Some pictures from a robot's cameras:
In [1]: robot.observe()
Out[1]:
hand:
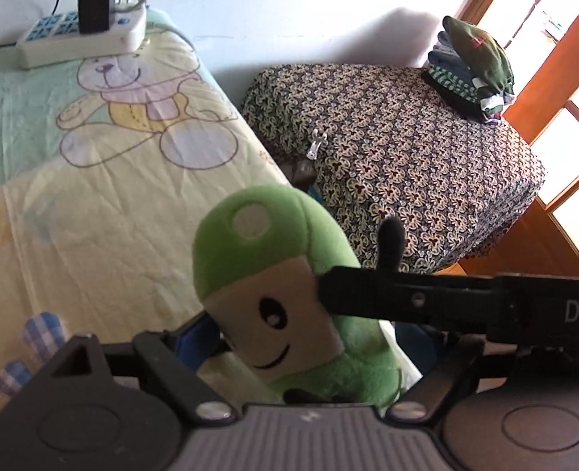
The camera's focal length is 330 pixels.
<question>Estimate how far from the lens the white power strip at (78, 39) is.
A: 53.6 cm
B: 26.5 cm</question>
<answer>B</answer>
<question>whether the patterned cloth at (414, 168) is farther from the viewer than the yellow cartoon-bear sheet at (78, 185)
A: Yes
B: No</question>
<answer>A</answer>
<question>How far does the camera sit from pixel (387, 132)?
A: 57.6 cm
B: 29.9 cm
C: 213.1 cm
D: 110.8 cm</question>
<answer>A</answer>
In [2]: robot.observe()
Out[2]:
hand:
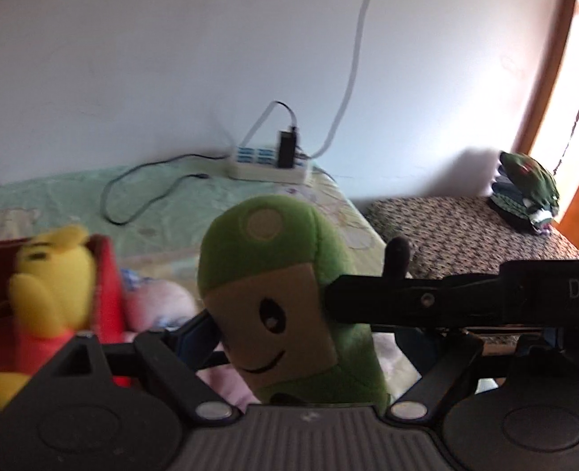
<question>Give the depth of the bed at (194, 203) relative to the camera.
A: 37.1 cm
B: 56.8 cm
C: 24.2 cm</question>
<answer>B</answer>
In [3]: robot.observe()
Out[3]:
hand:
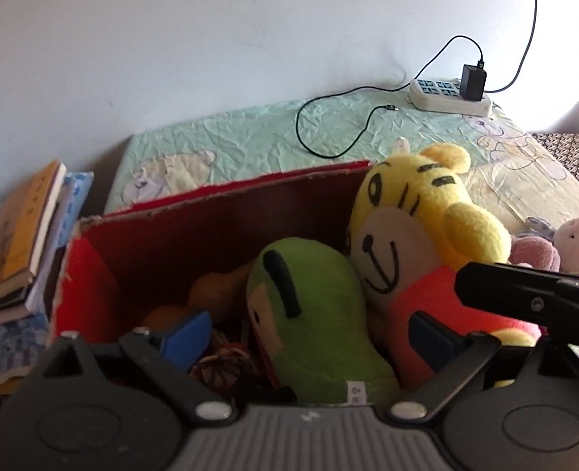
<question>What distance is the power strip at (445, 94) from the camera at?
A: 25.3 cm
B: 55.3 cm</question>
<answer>B</answer>
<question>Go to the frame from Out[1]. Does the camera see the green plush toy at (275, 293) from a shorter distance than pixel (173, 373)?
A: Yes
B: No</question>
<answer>B</answer>
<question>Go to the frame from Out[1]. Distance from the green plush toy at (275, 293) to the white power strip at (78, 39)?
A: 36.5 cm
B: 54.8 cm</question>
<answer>A</answer>
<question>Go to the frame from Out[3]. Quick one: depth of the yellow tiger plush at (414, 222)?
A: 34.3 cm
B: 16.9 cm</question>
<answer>B</answer>
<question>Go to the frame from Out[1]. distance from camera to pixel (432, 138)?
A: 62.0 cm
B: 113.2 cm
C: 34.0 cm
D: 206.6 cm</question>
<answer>A</answer>
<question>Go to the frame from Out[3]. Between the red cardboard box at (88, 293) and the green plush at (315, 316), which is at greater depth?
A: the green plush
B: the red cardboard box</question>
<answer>B</answer>
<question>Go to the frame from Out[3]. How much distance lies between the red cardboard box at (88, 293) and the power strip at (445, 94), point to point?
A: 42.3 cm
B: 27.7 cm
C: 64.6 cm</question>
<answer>C</answer>
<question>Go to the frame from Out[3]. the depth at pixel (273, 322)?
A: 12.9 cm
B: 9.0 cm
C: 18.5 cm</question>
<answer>C</answer>
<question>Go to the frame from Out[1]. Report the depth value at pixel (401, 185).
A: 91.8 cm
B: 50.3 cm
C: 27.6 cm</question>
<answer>B</answer>
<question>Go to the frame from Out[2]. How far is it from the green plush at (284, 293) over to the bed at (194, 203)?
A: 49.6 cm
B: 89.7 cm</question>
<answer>A</answer>
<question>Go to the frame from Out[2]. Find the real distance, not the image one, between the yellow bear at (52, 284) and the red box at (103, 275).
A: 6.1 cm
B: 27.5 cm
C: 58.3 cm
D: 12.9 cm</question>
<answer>A</answer>
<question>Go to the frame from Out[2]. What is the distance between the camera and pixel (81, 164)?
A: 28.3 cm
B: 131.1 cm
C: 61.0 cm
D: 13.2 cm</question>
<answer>C</answer>
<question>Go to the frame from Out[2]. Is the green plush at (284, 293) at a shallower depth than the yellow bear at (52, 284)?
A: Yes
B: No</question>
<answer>A</answer>
